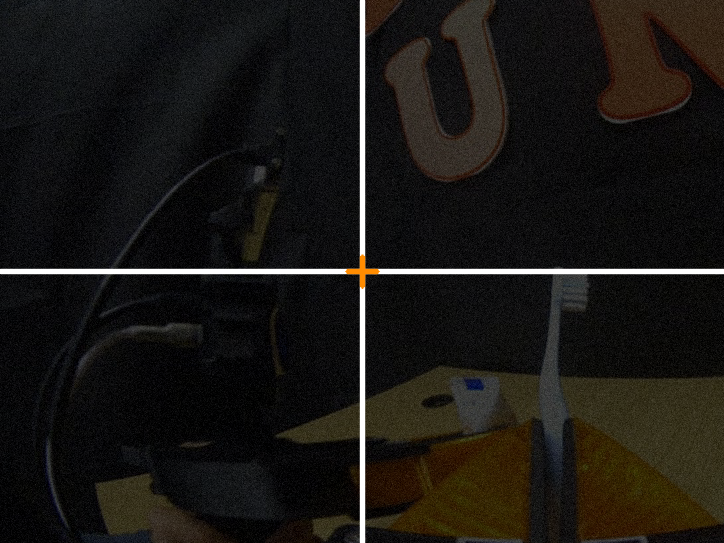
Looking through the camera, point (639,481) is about 3.3 in away.
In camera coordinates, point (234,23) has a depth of 36.8 in.
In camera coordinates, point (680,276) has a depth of 16.0 in.
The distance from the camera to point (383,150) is 32.7 in.
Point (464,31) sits 22.5 in from the camera.
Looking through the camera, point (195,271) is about 37.6 in away.
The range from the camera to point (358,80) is 33.3 in.
